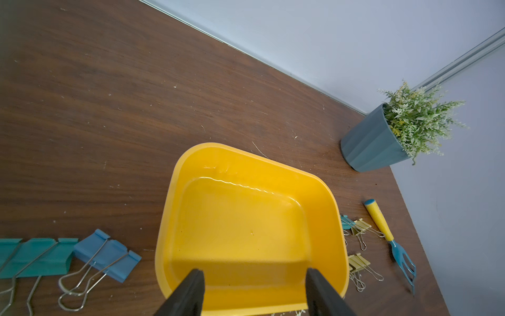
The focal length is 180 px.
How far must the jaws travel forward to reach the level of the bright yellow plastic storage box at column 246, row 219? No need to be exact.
about 0.15 m
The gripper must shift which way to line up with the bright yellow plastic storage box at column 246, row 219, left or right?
left
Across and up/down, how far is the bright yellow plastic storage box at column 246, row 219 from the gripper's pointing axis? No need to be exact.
left 0.01 m, down 0.09 m
